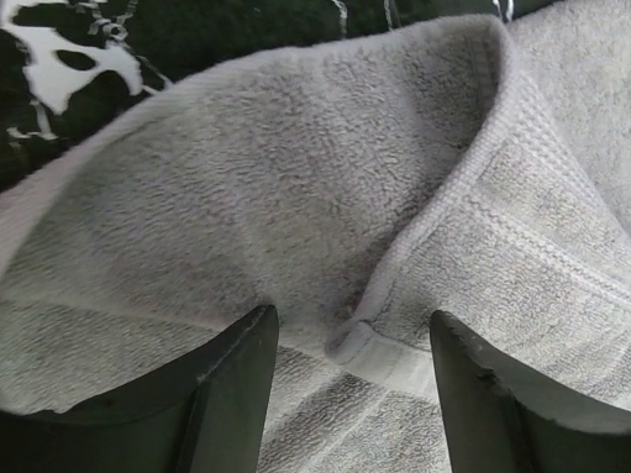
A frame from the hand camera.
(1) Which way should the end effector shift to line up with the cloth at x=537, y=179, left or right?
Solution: For the cloth at x=537, y=179, it's right.
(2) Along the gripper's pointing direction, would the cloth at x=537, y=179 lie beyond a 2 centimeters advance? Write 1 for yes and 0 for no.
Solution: 1
